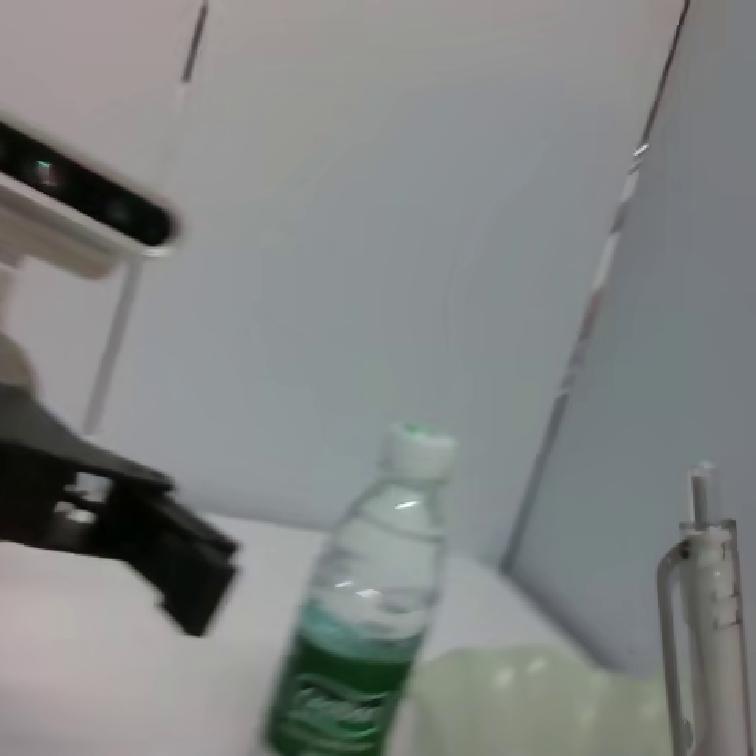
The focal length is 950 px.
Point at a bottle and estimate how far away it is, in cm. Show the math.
Location: (377, 575)
Endpoints: (312, 581), (429, 620)
Apparent size = √((429 − 312)² + (620 − 581)²) = 123 px
Real size ≈ 5.5 cm
Depth = focal length × real size / apparent size = 950 × 5.5 / 123 = 42.5 cm
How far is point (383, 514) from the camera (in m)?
0.421
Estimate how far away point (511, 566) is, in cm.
94.4
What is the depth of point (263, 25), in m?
0.768
